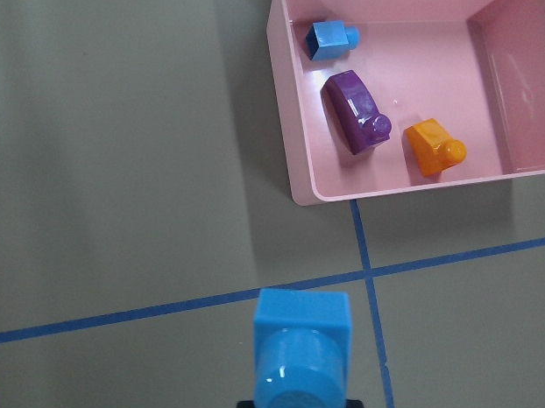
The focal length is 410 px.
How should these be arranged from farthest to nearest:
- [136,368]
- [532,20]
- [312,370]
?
1. [532,20]
2. [136,368]
3. [312,370]

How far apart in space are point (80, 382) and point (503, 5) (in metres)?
0.656

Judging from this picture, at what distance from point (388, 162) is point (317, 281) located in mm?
170

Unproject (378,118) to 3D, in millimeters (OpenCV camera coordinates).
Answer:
(113, -92, 438)

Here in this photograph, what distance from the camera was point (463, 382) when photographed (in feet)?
1.569

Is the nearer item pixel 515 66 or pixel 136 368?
pixel 136 368

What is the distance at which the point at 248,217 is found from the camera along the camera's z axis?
0.452 metres

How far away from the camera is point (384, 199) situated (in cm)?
49.0

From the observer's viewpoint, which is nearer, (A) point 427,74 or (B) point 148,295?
(B) point 148,295

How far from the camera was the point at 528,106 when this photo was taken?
50.2cm

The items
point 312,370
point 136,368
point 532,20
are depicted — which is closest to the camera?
point 312,370

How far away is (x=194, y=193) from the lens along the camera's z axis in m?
0.444

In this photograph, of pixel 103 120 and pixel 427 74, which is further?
pixel 427 74

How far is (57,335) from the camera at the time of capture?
39.7cm

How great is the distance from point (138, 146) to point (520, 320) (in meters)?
0.502

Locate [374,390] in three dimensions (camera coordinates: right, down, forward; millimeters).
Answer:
(114, 208, 455)

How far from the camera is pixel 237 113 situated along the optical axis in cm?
46.6

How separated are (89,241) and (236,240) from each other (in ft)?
0.491

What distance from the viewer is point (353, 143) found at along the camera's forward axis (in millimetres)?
475

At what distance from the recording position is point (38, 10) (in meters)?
0.437

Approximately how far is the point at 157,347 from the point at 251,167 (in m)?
0.214

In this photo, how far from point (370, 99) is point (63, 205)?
1.143ft

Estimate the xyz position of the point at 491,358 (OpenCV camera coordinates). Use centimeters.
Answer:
(26.5, 18.7, 49.0)
